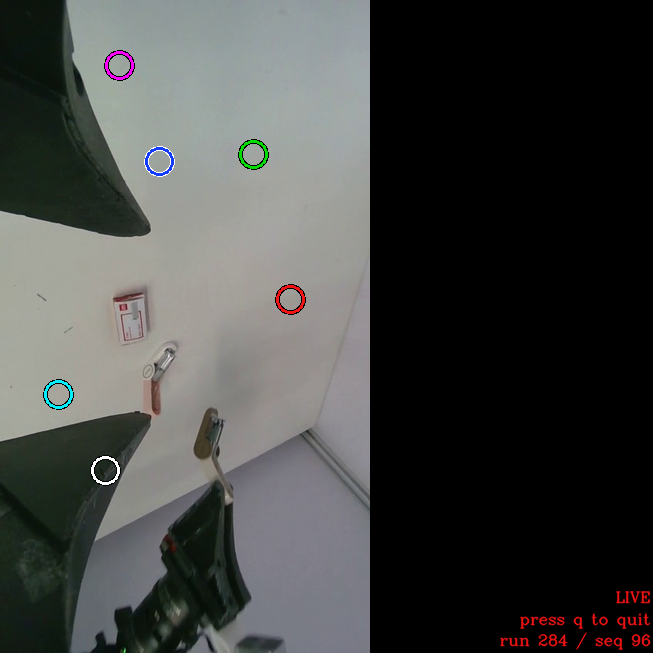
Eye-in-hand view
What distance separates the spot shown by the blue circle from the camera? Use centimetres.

35.1 centimeters

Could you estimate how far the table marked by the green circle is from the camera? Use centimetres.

39.4 centimeters

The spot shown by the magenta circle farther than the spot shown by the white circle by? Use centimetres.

19.9 centimeters

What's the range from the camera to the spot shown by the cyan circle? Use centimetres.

46.6 centimeters

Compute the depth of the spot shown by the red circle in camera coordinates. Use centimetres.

57.5 centimeters

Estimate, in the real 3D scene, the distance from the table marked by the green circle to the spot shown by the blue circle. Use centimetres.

12.1 centimeters

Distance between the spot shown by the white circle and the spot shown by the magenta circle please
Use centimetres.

33.9 centimeters

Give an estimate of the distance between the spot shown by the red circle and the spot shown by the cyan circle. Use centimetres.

40.3 centimeters

